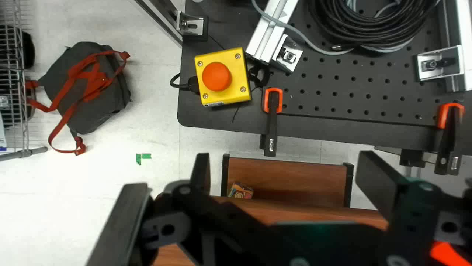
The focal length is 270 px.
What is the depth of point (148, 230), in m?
0.102
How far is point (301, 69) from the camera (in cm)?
44.4
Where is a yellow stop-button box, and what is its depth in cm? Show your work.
Location: (223, 77)
Edges: (218, 51), (227, 104)
Size in the image = √((227 - 218)² + (104 - 51)²) = 54 px
Real size ≈ 8.1 cm
Depth = focal length · real size / size in the image = 270 · 8.1 / 54 = 40.5 cm
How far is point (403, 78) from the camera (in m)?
0.424
